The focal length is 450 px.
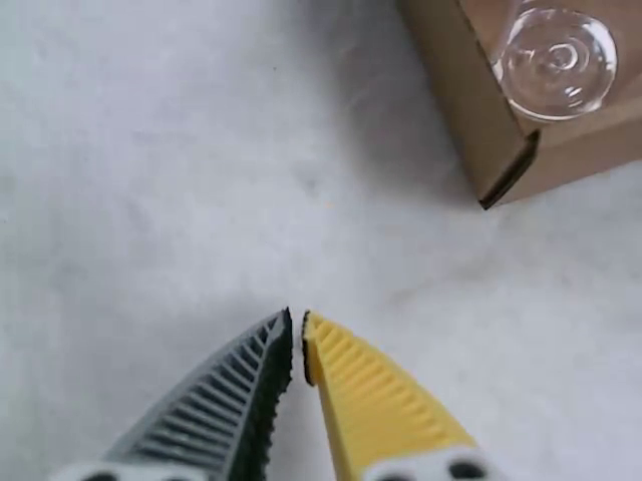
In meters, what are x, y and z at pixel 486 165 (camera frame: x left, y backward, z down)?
(-0.053, -0.146, -0.025)

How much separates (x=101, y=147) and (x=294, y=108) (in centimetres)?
7.8

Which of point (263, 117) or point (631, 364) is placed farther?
point (263, 117)

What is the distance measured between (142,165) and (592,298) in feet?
0.551

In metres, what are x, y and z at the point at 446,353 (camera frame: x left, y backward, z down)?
(-0.042, -0.152, 0.037)

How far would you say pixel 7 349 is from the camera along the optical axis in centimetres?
16.8

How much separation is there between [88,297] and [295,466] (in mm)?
96

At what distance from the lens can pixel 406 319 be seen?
0.155 meters

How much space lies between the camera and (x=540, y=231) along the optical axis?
157 mm

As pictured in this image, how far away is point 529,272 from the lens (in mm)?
155

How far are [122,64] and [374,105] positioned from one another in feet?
0.341

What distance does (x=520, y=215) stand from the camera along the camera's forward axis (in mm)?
159

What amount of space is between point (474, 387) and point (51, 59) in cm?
20.9

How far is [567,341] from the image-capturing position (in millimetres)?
149

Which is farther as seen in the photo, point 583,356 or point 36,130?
point 36,130

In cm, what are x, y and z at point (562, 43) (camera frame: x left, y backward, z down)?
(-8.6, -16.2, -7.1)

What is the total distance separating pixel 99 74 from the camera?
0.185m

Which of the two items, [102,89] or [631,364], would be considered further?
[102,89]

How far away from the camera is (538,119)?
0.157m

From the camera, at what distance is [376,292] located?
0.158 meters
